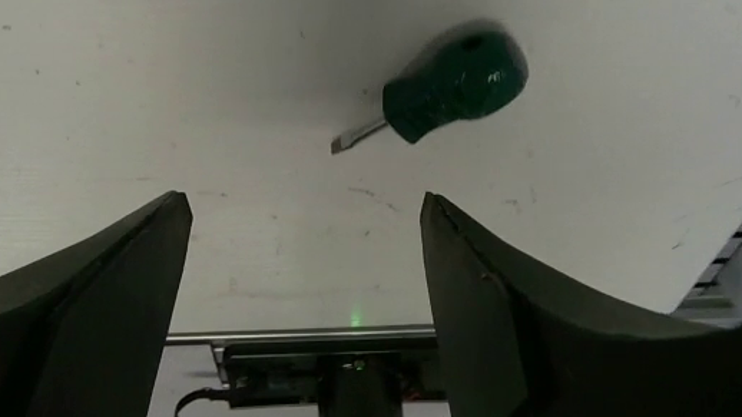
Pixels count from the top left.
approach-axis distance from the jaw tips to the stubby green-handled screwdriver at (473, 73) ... 8.0 centimeters
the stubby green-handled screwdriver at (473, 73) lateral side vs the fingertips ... Right
